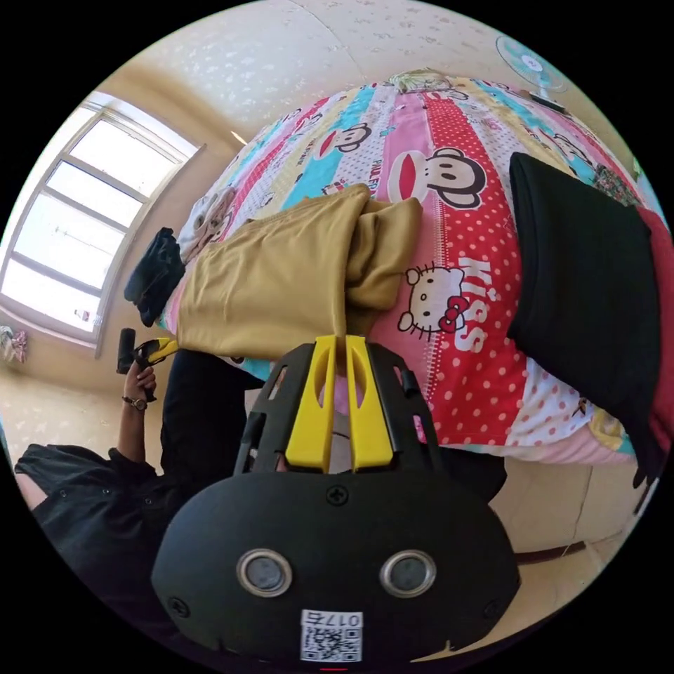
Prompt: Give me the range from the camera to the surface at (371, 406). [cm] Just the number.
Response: 7.6

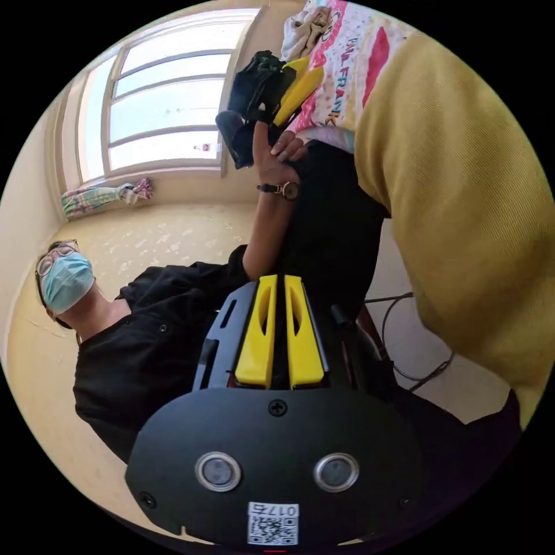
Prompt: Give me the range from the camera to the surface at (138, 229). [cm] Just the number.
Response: 91.7

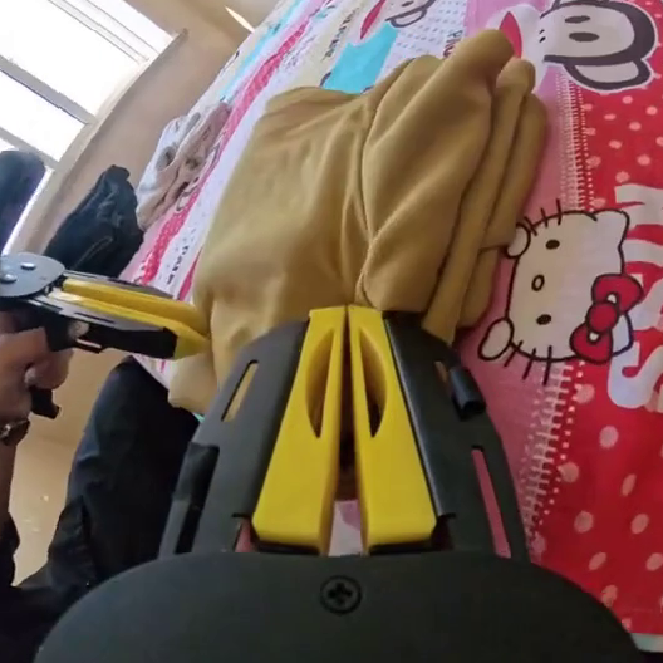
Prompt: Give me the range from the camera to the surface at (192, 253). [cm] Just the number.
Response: 41.7

